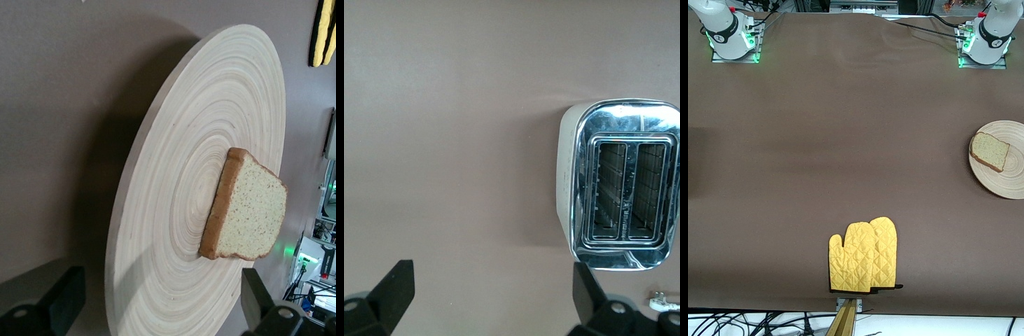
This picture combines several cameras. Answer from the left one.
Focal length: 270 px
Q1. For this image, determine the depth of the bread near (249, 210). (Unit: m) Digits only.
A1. 0.30

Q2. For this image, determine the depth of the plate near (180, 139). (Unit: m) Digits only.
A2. 0.19

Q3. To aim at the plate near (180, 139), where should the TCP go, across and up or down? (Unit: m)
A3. right 0.01, then up 0.08

